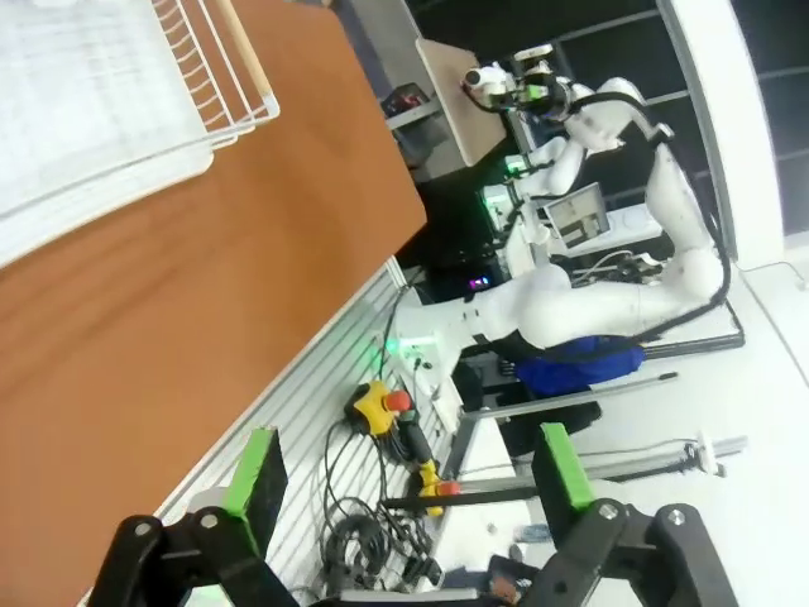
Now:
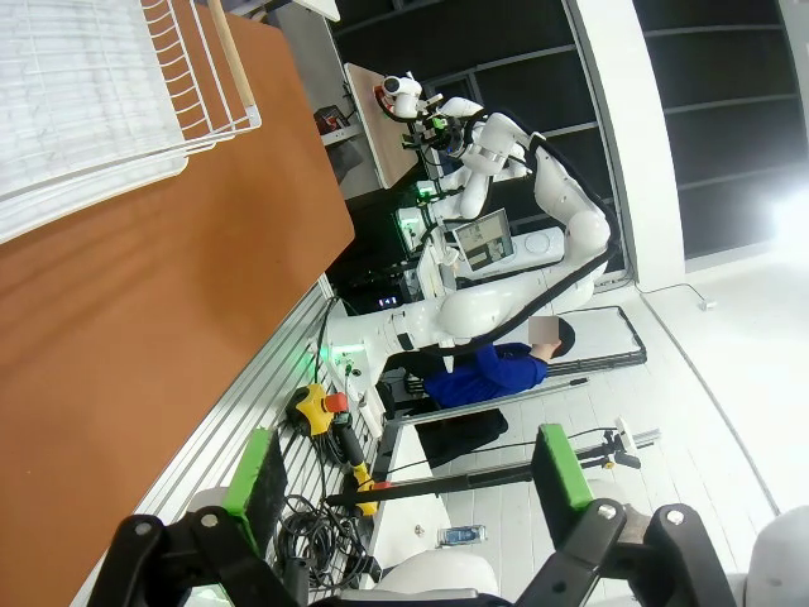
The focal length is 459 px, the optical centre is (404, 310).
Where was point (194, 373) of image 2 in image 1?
[222, 380]
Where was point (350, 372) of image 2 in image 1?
[420, 365]
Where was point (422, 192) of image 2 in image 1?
[511, 168]
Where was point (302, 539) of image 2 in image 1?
[354, 543]
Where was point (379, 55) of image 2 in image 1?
[461, 26]
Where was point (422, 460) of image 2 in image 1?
[502, 454]
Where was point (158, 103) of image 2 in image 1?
[178, 99]
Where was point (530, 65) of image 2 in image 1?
[615, 31]
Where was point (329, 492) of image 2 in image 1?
[389, 493]
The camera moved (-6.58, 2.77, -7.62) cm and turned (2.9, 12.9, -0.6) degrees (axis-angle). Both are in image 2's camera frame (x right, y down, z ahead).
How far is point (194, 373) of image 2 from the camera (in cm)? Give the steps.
Match in image 1: (222, 380)
Lens distortion: too large to triangulate
Estimated depth ≈ 52.3 cm
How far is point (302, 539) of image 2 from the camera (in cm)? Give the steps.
Match in image 1: (354, 543)
Lens distortion: too large to triangulate
Estimated depth ≈ 75.7 cm
